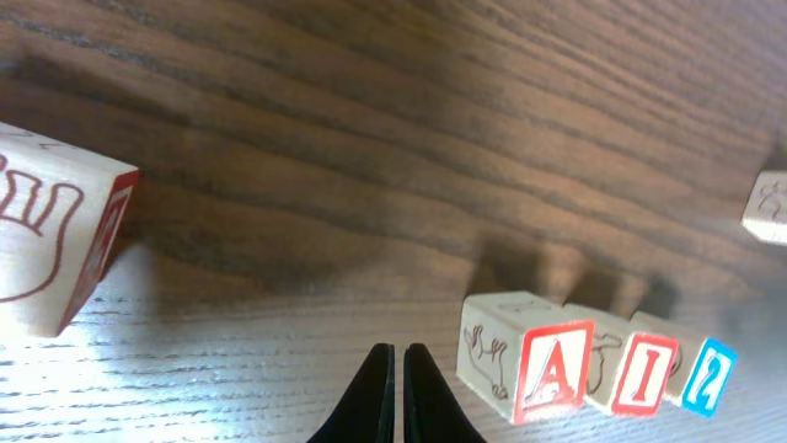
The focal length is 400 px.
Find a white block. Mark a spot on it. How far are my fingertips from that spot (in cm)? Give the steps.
Where the fingertips would meet: at (392, 364), depth ~ 9.5 cm
White block: at (764, 220), depth ~ 20.2 cm
Ahead = object depth - fingertip depth = 20.2 - 9.5 = 10.7 cm
Right of the fingertips ~ 18.9 cm
Down from the fingertips ~ -3.5 cm
Distance = sqrt(ahead**2 + right**2 + down**2) = sqrt(10.7**2 + 18.9**2 + (-3.5)**2) = 22.0 cm
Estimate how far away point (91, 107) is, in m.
0.09
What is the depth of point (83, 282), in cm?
7.2
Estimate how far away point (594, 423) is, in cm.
18.4
